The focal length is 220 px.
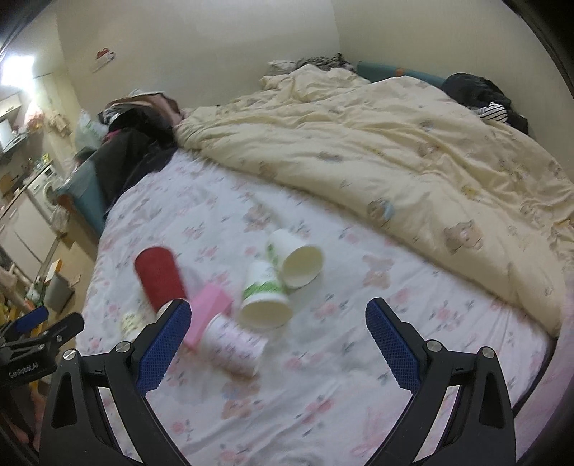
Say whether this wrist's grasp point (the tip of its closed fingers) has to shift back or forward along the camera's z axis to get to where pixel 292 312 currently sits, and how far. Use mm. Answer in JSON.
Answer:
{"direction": "forward", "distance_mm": 154}

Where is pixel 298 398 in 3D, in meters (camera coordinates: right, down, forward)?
(0.024, 0.194, 0.215)

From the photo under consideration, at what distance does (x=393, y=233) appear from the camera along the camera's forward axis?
1.107 feet

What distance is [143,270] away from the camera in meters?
0.32

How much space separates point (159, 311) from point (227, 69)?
160.2 cm

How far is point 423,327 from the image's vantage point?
229 mm

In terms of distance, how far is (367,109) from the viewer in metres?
0.61

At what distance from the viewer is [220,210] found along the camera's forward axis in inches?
19.99

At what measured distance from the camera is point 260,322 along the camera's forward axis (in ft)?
0.95

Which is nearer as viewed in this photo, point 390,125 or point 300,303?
point 300,303

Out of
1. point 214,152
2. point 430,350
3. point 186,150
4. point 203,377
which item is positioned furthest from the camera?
point 186,150

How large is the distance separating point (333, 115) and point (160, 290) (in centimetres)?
73.2

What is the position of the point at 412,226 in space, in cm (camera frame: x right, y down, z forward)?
(21.7, -1.9, 31.1)

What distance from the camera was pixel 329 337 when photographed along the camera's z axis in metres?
0.27

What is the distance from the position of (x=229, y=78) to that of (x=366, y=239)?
1527 millimetres

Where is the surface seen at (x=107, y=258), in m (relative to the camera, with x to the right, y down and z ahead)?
(-0.442, 0.052, 0.446)

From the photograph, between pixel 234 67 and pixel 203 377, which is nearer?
pixel 203 377

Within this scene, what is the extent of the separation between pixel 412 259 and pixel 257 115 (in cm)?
69.0

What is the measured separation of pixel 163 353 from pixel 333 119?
775 millimetres

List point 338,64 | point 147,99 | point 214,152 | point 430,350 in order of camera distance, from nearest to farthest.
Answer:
1. point 430,350
2. point 214,152
3. point 147,99
4. point 338,64

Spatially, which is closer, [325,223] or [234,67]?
[325,223]

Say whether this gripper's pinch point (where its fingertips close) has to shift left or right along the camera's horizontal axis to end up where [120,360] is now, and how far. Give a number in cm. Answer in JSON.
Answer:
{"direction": "left", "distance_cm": 5.9}

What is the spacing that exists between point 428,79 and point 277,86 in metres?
0.83

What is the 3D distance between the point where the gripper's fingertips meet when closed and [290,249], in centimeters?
17.7

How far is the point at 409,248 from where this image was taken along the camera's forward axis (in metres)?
0.32

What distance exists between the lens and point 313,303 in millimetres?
307

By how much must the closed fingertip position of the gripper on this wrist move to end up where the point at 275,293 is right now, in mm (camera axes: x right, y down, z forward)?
(-4, 33, 144)
